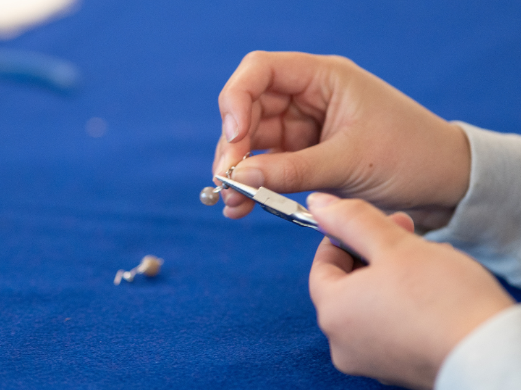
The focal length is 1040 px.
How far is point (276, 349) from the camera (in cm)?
41.5
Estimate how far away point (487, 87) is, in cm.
64.3
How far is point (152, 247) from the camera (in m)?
0.48
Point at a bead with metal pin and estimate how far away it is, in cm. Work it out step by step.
Pixel: (141, 268)
Opposite edges: (114, 281), (164, 260)
Size in pixels = √((164 − 114)² + (281 − 260)²) = 54 px
Real size ≈ 2.4 cm
Depth = focal length × real size / size in pixels = 1040 × 2.4 / 54 = 46.2 cm
